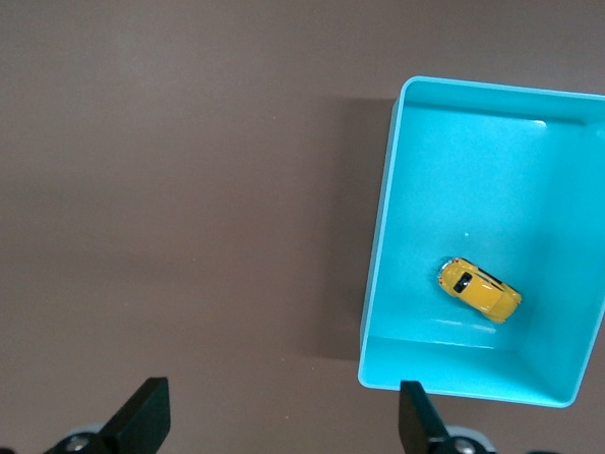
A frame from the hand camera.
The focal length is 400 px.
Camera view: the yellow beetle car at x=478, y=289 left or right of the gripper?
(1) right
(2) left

1

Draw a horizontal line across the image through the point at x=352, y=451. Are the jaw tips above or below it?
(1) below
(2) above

2

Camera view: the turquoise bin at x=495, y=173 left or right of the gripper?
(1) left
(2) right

2

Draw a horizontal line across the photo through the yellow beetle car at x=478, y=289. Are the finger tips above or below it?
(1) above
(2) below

2

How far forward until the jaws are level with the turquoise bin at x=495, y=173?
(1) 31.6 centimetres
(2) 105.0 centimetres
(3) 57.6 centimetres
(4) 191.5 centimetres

1

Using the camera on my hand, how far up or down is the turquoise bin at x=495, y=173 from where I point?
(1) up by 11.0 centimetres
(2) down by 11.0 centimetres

1

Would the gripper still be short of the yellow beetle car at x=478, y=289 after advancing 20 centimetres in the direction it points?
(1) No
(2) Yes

2

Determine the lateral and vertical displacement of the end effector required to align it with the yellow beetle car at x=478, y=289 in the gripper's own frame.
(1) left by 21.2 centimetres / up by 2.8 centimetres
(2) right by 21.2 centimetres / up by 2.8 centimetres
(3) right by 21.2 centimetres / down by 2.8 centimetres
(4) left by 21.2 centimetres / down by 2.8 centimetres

3

